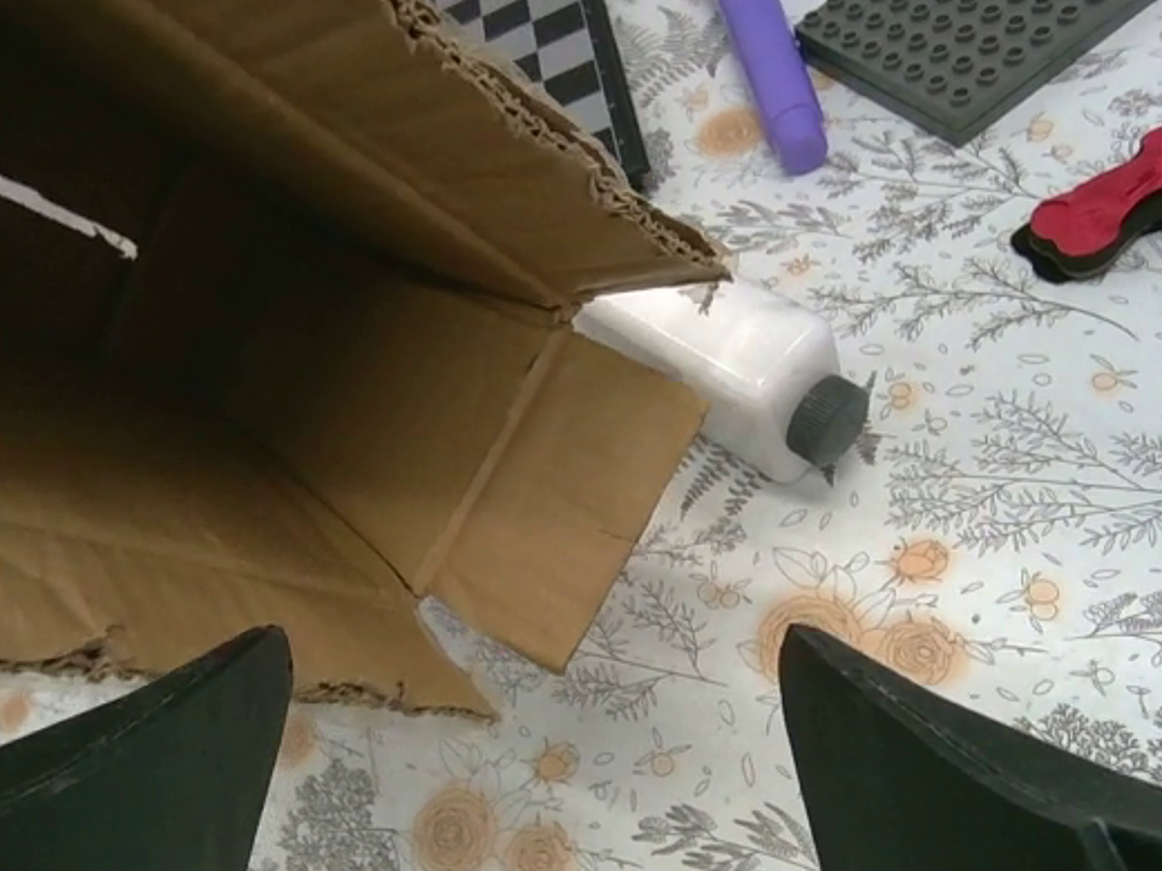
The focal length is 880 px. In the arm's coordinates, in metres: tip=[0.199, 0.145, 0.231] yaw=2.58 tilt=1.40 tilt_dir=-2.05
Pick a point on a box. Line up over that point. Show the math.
Box: at (162, 414)
Spot straight below the gripper: (771, 852)
Offset right in the picture ≈ -0.166 m
Offset up in the picture ≈ 0.130 m
Picture right, in the arm's axes = (cos(yaw), sin(yaw)) = (cos(2.58), sin(2.58)) = (-0.846, 0.533)
Picture up, in the arm's axes = (-sin(yaw), cos(yaw)) = (-0.533, -0.846)
Move = offset right × picture right + offset up × picture up = -0.166 × (-0.846, 0.533) + 0.130 × (-0.533, -0.846) = (0.071, -0.198) m
Goal = tip + move = (0.199, 0.145) + (0.071, -0.198) = (0.270, -0.053) m
Length of the move = √(0.071² + (-0.198)²) = 0.210 m
Lined up to begin with (within 0.02 m)? 0.210 ≥ 0.02, so no
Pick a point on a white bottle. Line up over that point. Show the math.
White bottle: at (731, 374)
Spot straight below the gripper: (771, 852)
Offset right in the picture ≈ 0.017 m (as if seen from straight overhead; perspective puts the point's pixel left of the landing spot)
Offset up in the picture ≈ 0.169 m
Picture right, in the arm's axes = (cos(yaw), sin(yaw)) = (cos(2.58), sin(2.58)) = (-0.846, 0.533)
Picture up, in the arm's axes = (-sin(yaw), cos(yaw)) = (-0.533, -0.846)
Move = offset right × picture right + offset up × picture up = 0.017 × (-0.846, 0.533) + 0.169 × (-0.533, -0.846) = (-0.104, -0.134) m
Goal = tip + move = (0.199, 0.145) + (-0.104, -0.134) = (0.095, 0.011) m
Length of the move = √((-0.104)² + (-0.134)²) = 0.170 m
Lined up to begin with (within 0.02 m)? 0.170 ≥ 0.02, so no
